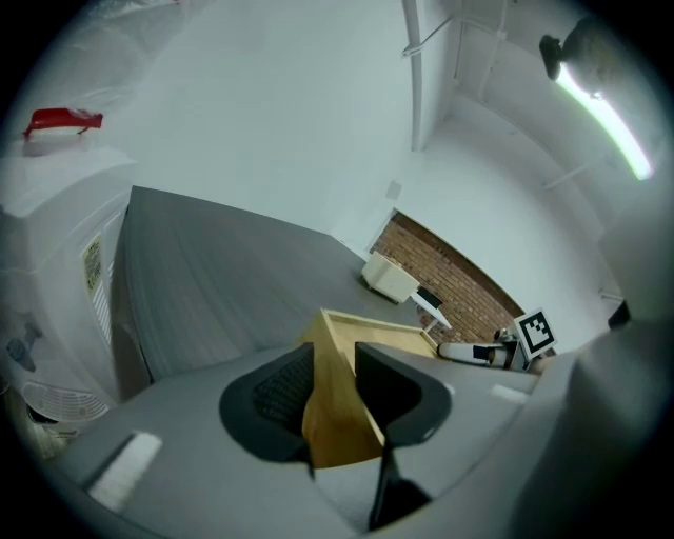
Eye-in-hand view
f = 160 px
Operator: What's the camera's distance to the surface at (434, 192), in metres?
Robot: 1.561 metres
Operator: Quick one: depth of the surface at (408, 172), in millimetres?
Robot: 1633 millimetres
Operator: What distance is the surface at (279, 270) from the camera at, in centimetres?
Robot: 32.6 centimetres
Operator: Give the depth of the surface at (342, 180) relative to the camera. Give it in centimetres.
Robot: 90.7 centimetres
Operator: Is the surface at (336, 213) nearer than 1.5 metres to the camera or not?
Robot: yes
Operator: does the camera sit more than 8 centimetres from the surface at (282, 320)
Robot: yes
